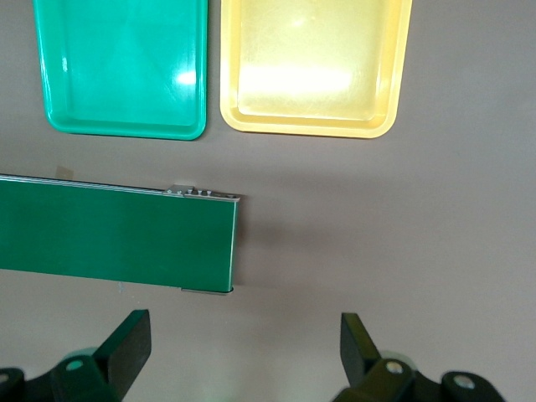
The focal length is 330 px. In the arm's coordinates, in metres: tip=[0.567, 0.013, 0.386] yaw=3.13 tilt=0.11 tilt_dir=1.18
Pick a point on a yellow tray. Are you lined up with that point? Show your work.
Yellow tray: at (311, 67)
Going straight down, the gripper lands at: (270, 188)
Offset right in the image ≈ 0.067 m
Offset up in the image ≈ 0.189 m
Image right, in the arm's axes = (cos(yaw), sin(yaw)) = (cos(3.13), sin(3.13)) = (-1.000, 0.012)
Image up, in the arm's axes = (-sin(yaw), cos(yaw)) = (-0.012, -1.000)
Move = offset right × image right + offset up × image up = 0.067 × (-1.000, 0.012) + 0.189 × (-0.012, -1.000) = (-0.069, -0.188) m
Goal = tip + move = (0.567, 0.013) + (-0.069, -0.188) = (0.498, -0.175) m
Length of the move = √((-0.069)² + (-0.188)²) = 0.200 m
Lined up (within 0.02 m)? 0.200 ≥ 0.02, so no
